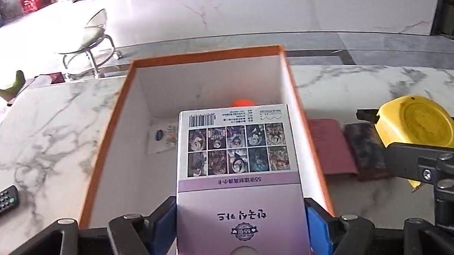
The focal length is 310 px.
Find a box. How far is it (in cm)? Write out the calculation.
Location: (240, 194)
Endpoints: (177, 197), (300, 187)
Apparent span = sqrt((300 - 177)**2 + (197 - 187)**2) = 123 px
Real span ~ 5.8 cm
Depth = focal length * real span / apparent span = 310 * 5.8 / 123 = 14.6 cm
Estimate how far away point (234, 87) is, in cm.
45.2
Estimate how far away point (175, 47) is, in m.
1.53
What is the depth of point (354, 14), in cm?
148.5
